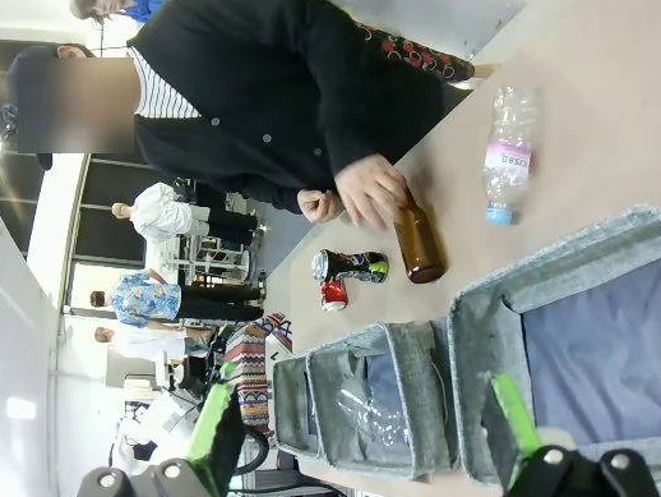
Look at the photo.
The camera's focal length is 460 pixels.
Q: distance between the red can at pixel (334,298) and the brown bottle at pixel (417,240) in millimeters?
335
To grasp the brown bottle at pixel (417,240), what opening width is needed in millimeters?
54
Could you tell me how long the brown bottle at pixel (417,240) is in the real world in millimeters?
121
